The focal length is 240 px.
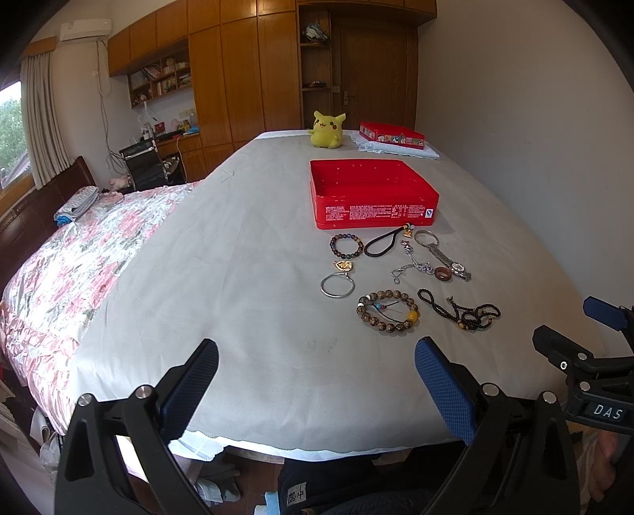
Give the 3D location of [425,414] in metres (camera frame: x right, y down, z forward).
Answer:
(0.113, 0.151, 0.203)

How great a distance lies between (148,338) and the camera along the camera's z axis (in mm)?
274

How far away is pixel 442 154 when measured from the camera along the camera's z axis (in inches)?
37.34

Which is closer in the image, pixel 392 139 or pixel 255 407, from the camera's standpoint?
pixel 255 407

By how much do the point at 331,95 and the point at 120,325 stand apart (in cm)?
265.7

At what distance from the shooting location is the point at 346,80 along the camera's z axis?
2.156m

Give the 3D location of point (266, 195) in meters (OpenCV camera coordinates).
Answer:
(-0.125, -0.184, 0.571)

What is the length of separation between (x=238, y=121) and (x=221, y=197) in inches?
79.54

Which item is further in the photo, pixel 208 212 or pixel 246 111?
pixel 246 111

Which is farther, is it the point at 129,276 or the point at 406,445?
the point at 129,276

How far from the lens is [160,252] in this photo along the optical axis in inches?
16.54

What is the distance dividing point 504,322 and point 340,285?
0.257 meters

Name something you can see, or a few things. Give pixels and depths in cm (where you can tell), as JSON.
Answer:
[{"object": "watch", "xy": [449, 261], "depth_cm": 37.3}, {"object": "wooden bead bracelet", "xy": [387, 311]}, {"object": "floral quilt", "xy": [75, 269]}, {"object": "silver bangle", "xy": [337, 285]}, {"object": "black bead necklace", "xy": [459, 311]}, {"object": "open red tin", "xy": [372, 214], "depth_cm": 43.6}]

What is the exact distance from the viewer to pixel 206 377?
92mm

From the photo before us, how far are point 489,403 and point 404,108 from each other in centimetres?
319.1

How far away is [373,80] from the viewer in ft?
6.991

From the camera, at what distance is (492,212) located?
0.518m

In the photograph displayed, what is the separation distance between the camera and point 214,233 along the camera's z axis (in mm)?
454
